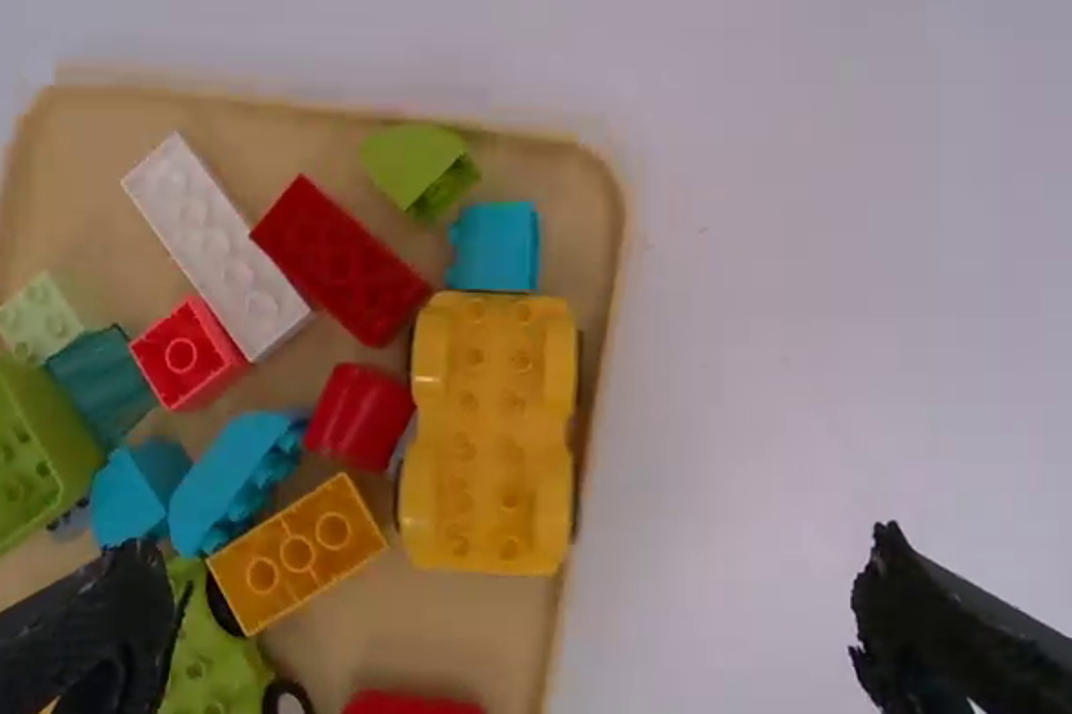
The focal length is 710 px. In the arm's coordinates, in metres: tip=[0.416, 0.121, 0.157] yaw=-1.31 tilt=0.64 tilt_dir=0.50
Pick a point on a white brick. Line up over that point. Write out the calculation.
White brick: at (217, 246)
Spot straight below the gripper: (592, 489)
Gap right in the image: about -0.148 m
Gap up in the image: about 0.097 m
Image right, in the arm's axes = (cos(yaw), sin(yaw)) = (cos(-1.31), sin(-1.31)) = (0.258, -0.966)
Image up, in the arm's axes = (-sin(yaw), cos(yaw)) = (0.966, 0.258)
Move = gap right * image right + gap up * image up = -0.148 * (0.258, -0.966) + 0.097 * (0.966, 0.258) = (0.056, 0.168) m
Goal = tip + move = (0.416, 0.121) + (0.056, 0.168) = (0.472, 0.289) m
Distance to move = sqrt(0.056^2 + 0.168^2) = 0.177 m
Lined up before moving (within 0.02 m)? 0.177 >= 0.02, so no
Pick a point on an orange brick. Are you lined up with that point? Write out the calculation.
Orange brick: at (298, 551)
Spot straight below the gripper: (592, 489)
Gap right in the image: about -0.107 m
Gap up in the image: about -0.022 m
Image right, in the arm's axes = (cos(yaw), sin(yaw)) = (cos(-1.31), sin(-1.31)) = (0.258, -0.966)
Image up, in the arm's axes = (-sin(yaw), cos(yaw)) = (0.966, 0.258)
Move = gap right * image right + gap up * image up = -0.107 * (0.258, -0.966) + (-0.022) * (0.966, 0.258) = (-0.049, 0.098) m
Goal = tip + move = (0.416, 0.121) + (-0.049, 0.098) = (0.367, 0.219) m
Distance to move = sqrt((-0.049)^2 + 0.098^2) = 0.110 m
Lined up (within 0.02 m)? 0.110 >= 0.02, so no
